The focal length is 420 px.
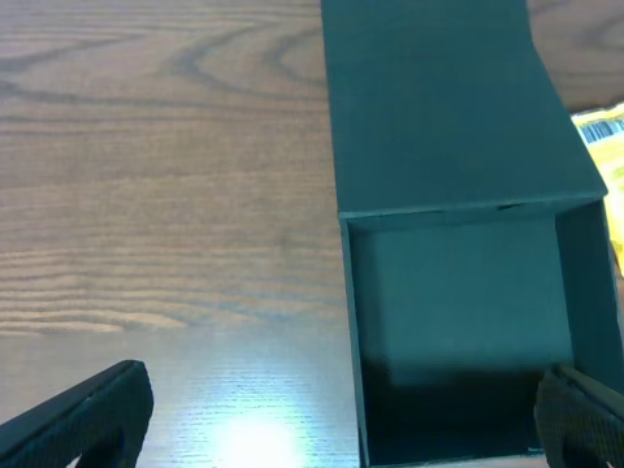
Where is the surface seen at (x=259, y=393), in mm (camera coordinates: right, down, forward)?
(-47, 144, 386)

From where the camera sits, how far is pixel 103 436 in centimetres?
8.2

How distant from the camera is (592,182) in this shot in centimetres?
30.0

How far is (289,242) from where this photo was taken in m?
0.397

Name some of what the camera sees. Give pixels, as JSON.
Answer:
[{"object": "container", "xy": [350, 325]}]

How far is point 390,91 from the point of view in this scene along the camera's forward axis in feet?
1.261

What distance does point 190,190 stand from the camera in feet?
1.349

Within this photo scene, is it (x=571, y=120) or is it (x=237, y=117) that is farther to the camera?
(x=237, y=117)

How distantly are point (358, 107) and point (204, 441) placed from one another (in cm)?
33.1

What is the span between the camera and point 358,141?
0.355m

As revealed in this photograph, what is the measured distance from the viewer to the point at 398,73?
1.298 feet

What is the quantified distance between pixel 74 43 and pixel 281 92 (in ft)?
0.715

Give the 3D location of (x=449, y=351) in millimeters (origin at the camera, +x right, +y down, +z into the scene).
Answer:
(124, 106, 372)

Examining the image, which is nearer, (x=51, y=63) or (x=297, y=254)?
(x=297, y=254)

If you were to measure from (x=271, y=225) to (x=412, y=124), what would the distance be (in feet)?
0.518

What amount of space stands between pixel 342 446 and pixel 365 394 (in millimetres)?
51

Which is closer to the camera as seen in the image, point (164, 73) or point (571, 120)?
point (571, 120)

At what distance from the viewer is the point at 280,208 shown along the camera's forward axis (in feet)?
1.317
